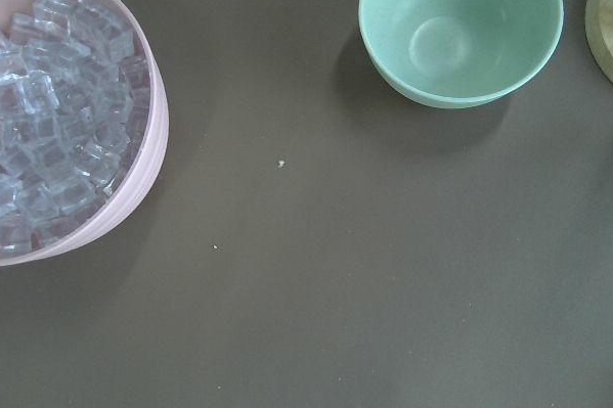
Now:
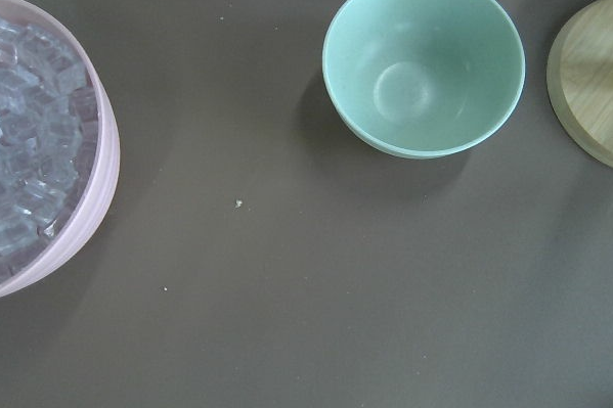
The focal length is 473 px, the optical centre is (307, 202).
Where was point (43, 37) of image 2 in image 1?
[93, 9]
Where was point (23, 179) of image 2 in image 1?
[79, 145]
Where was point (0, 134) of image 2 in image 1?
[57, 104]
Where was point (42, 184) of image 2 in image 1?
[98, 147]
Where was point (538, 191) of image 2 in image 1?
[580, 138]
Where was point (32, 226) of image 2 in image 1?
[91, 187]
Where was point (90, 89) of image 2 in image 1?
[138, 57]
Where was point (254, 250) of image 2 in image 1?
[298, 207]
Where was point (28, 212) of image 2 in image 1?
[86, 174]
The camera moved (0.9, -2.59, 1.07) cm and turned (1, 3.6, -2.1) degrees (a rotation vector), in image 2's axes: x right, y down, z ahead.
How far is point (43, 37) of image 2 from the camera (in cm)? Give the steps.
Same point in image 1: (93, 9)
Lens distortion: small
Corrected for the turn = (93, 9) rotated by (-1, -3.6, 2.1) degrees = (65, 4)
Parallax in y = 4 - 37 = -33 px
Pixels from centre = 4 - 202 = -198 px
Depth = (focal length * move down - pixels from centre * move ahead) / parallax = (473 * (-2.59) - (-198) * 1.07) / (-33) = (-1225.07 - (-211.86)) / (-33) = -1013.21 / (-33) = 30.7 cm
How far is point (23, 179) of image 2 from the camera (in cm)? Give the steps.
Same point in image 1: (79, 145)
Lens distortion: small
Corrected for the turn = (79, 145) rotated by (-1, -3.6, 2.1) degrees = (44, 142)
Parallax in y = 142 - 179 = -37 px
Pixels from centre = 142 - 202 = -60 px
Depth = (focal length * move down - pixels from centre * move ahead) / parallax = (473 * (-2.59) - (-60) * 1.07) / (-37) = (-1225.07 - (-64.2)) / (-37) = -1160.87 / (-37) = 31.4 cm
